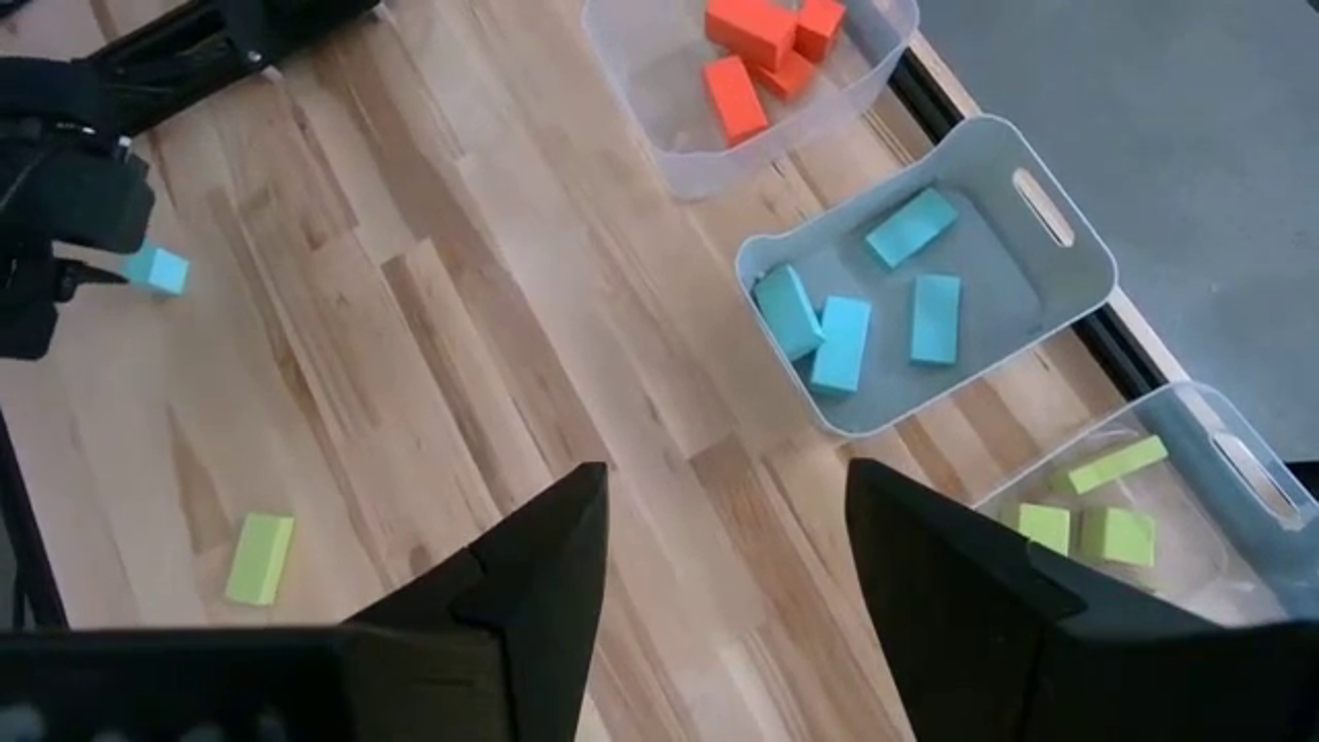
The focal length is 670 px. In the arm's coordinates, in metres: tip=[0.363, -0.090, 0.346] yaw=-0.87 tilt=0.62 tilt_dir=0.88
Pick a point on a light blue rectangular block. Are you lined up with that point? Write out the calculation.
Light blue rectangular block: at (936, 297)
Going straight down, the gripper lands at: (752, 528)
Error right in the image ≈ 0.129 m
Error up in the image ≈ 0.153 m
Image right, in the arm's axes = (cos(yaw), sin(yaw)) = (cos(-0.87), sin(-0.87)) = (0.645, -0.764)
Image up, in the arm's axes = (-sin(yaw), cos(yaw)) = (0.764, 0.645)
Move = error right × image right + error up × image up = 0.129 × (0.645, -0.764) + 0.153 × (0.764, 0.645) = (0.200, 0.000) m
New position = tip + move = (0.363, -0.090) + (0.200, 0.000) = (0.563, -0.090) m
Length of the move = √(0.200² + 0.000²) = 0.200 m
Lined up (within 0.02 m)? 0.200 ≥ 0.02, so no
